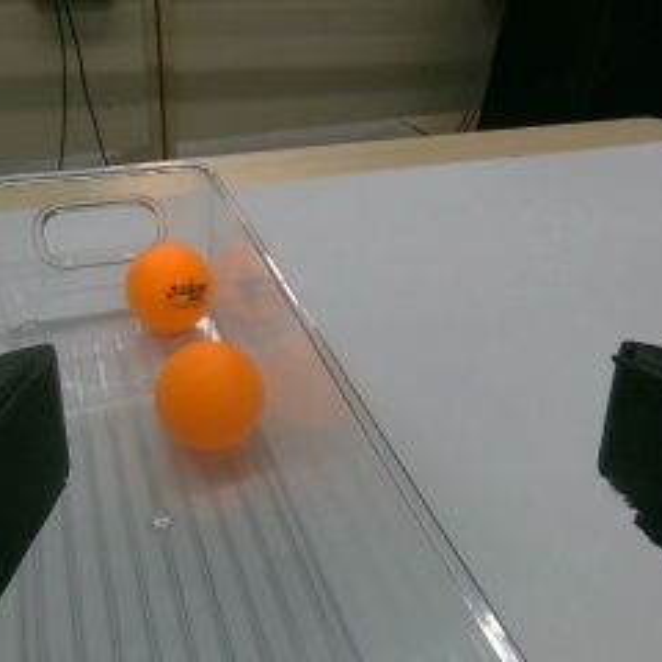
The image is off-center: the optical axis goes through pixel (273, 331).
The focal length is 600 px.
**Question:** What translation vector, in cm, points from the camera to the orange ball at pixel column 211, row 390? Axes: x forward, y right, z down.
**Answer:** (20.7, -2.1, 2.0)

